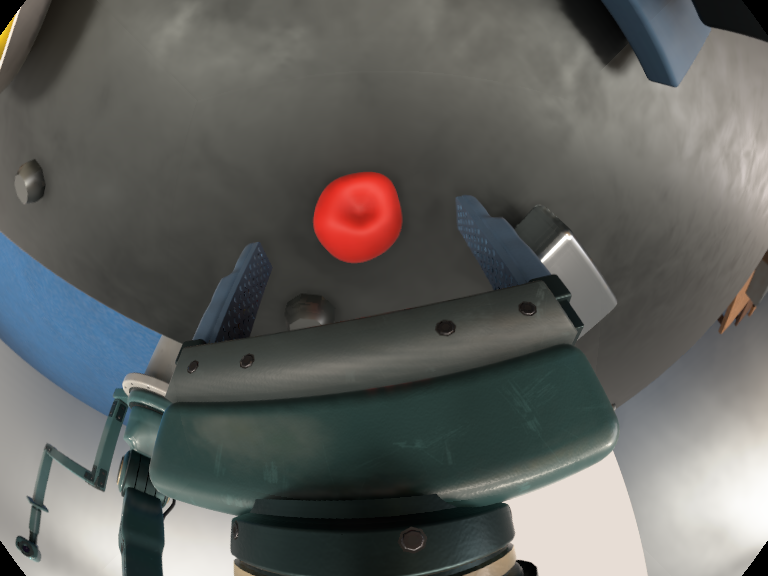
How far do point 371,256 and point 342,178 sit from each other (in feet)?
0.147

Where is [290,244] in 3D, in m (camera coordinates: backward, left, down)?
(-0.185, 0.066, -0.030)

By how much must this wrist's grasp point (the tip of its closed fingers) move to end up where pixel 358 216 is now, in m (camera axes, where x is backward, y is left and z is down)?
(0.011, -0.002, -0.006)

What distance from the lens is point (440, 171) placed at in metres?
0.160

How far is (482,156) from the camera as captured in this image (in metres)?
0.154

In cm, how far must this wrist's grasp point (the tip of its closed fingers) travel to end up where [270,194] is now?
6.5

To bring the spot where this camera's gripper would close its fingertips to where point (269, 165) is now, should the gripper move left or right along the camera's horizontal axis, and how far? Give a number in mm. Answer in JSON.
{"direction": "left", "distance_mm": 55}

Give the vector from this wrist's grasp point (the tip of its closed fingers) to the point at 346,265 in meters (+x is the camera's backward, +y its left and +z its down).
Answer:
(-0.053, 0.013, 0.014)

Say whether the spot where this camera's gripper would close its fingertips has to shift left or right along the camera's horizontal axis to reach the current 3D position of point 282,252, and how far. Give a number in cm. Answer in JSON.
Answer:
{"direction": "left", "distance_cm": 5.8}

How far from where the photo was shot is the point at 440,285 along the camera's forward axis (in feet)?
0.729

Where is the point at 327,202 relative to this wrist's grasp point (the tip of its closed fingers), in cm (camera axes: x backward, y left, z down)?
(1.8, 1.3, -1.2)

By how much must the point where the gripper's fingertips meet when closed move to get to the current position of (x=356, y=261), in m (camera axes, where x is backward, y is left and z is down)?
(-0.004, 0.001, 0.016)

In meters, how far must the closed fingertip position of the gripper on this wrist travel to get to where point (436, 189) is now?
0.061

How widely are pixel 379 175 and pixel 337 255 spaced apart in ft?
0.158

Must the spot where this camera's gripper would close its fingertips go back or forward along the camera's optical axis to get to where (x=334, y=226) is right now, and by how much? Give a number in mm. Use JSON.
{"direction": "back", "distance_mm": 19}

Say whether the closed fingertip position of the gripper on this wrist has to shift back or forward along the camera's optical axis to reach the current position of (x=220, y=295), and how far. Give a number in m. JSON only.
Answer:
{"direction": "back", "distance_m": 0.037}

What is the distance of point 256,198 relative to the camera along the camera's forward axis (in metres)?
0.159

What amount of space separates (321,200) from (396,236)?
0.146 ft

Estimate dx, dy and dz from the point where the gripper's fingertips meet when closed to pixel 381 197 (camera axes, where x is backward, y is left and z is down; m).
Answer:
(0.015, -0.013, -0.015)

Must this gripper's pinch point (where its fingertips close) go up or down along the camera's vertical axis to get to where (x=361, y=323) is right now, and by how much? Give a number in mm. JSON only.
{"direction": "down", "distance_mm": 39}
